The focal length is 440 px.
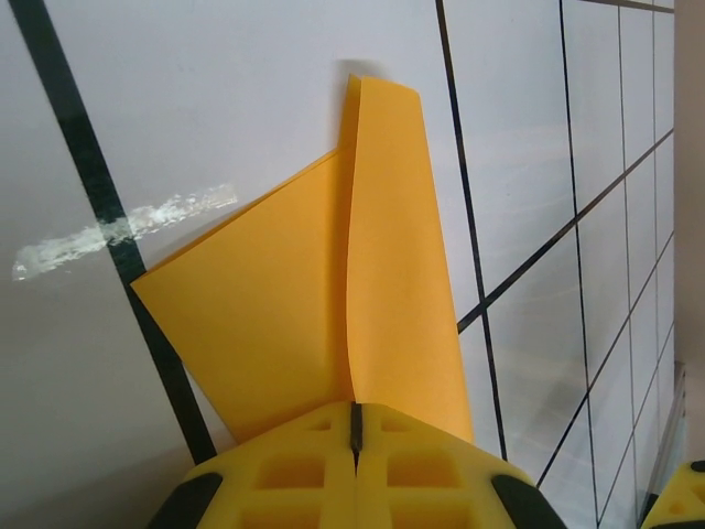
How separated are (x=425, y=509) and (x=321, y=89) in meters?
0.08

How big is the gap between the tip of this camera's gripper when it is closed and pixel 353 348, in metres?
0.02

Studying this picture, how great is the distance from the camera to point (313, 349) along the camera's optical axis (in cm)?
8.8

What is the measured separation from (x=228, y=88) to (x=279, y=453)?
2.44 inches

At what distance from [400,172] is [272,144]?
0.03m

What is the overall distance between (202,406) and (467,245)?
0.09 m

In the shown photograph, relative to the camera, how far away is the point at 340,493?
0.193 ft

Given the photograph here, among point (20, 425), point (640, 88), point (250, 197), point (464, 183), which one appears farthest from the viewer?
point (640, 88)

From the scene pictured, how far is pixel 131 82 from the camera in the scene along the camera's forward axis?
0.06m

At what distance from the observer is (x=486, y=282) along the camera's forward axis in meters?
0.15

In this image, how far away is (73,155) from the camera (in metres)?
0.06

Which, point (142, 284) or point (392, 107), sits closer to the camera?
point (142, 284)

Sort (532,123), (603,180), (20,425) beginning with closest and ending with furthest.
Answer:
(20,425) → (532,123) → (603,180)

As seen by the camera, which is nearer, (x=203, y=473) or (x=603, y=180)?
(x=203, y=473)

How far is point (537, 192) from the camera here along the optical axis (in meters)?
0.17

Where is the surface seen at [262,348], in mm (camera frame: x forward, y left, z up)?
(81, 16, -15)

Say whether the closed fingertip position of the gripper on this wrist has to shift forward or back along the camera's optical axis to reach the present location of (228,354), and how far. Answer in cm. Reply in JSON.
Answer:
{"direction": "back", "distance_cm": 1.7}

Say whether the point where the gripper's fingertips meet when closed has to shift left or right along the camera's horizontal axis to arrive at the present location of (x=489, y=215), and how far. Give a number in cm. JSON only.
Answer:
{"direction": "right", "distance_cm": 4.5}

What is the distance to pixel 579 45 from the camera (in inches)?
8.05

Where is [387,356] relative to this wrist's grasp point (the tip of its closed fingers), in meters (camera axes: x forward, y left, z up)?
(0.008, -0.007, 0.013)

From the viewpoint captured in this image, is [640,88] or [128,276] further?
[640,88]

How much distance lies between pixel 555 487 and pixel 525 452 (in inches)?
1.98

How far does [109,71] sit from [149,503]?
6.6 centimetres

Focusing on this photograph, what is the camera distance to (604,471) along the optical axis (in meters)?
0.28

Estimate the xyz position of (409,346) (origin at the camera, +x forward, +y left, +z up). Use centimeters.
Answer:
(10.5, -1.4, -1.9)

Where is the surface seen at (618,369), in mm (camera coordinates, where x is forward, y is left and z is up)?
(290, -180, -69)

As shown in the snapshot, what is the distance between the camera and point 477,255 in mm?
141
